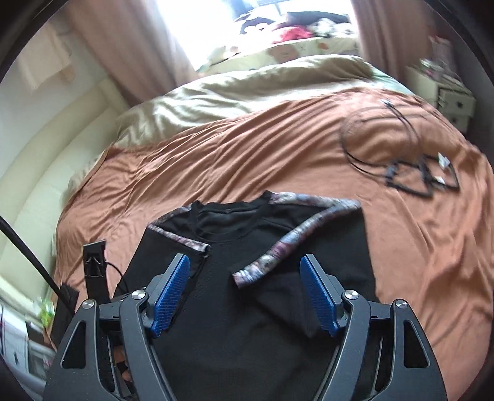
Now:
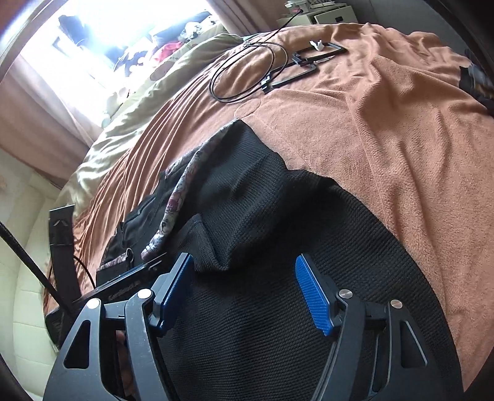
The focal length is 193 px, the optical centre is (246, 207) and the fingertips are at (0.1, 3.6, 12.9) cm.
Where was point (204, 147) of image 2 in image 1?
[326, 216]
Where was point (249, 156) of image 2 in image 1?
[353, 253]
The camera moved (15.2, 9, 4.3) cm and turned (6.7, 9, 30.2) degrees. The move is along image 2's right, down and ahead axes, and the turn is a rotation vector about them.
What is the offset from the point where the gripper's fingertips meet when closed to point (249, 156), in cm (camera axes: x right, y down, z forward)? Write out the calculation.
Same point in image 1: (353, 253)
Lens distortion: too large to triangulate
Depth ≈ 22.3 cm
Right of the camera = (x - centre x) · depth / focal length = (249 - 246) · 22.3 / 193 = 0.3 cm
Down from the camera = (y - centre y) · depth / focal length = (156 - 207) · 22.3 / 193 = -5.9 cm
Offset = (right, down, depth) - fingertips = (0.3, -5.9, 22.3) - (0.1, 3.6, 12.9) = (0.2, -9.5, 9.4) cm
Would the fingertips close on that exact spot? no
